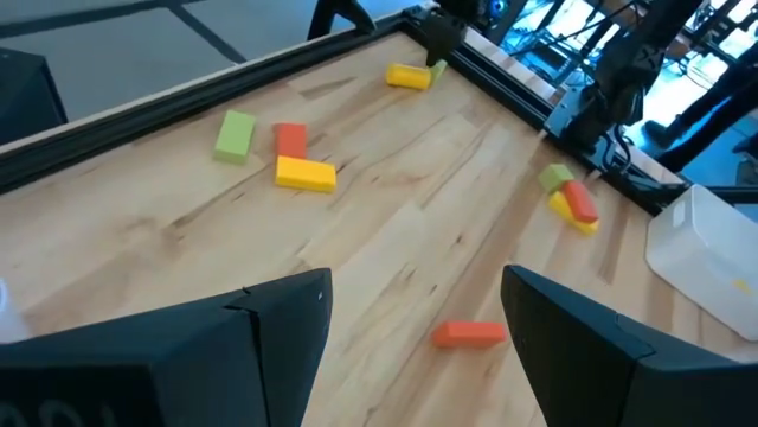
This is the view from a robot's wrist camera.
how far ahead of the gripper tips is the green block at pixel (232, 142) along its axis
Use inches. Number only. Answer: 11.4
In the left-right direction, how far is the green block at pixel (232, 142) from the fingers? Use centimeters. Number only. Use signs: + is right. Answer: -16.2
